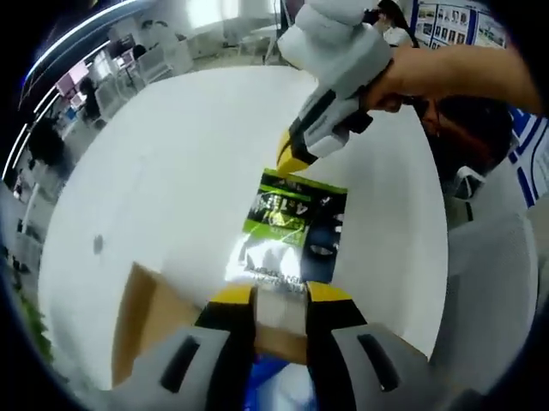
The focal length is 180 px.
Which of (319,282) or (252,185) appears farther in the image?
(252,185)

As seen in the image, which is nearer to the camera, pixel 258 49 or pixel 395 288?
pixel 395 288

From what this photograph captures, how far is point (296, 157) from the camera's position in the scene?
0.603ft

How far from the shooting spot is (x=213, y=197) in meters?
0.248

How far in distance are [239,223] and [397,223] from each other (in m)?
0.216

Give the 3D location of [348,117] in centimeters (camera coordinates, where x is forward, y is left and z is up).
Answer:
(12.7, -5.4, 7.0)

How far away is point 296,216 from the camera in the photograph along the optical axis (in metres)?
0.229

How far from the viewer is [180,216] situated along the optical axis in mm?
236

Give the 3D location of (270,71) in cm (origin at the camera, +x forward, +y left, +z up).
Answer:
(46.1, 3.3, 42.0)

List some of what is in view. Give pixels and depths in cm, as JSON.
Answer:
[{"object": "cardboard box", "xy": [146, 312], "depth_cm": 15.2}, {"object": "white worktop", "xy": [171, 163], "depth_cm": 29.0}, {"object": "packet", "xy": [290, 229], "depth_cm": 22.0}]

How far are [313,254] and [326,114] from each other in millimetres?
152

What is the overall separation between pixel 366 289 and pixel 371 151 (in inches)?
8.72

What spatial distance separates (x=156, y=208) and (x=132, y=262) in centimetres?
9.9

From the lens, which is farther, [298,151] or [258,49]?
[258,49]

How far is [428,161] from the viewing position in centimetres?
26.7

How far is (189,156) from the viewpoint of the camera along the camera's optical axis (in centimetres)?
29.4

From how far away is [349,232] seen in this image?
21.4 cm

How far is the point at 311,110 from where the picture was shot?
0.571 feet
